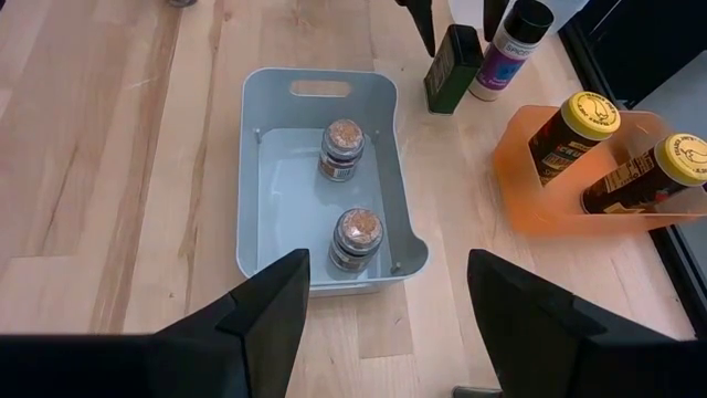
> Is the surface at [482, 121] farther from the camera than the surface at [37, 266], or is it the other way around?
surface at [482, 121]
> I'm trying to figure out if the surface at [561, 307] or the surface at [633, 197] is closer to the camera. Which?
surface at [561, 307]
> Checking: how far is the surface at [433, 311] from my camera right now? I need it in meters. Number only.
0.326
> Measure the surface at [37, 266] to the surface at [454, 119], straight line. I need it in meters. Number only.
0.432
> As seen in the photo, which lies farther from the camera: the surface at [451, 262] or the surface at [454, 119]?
surface at [454, 119]
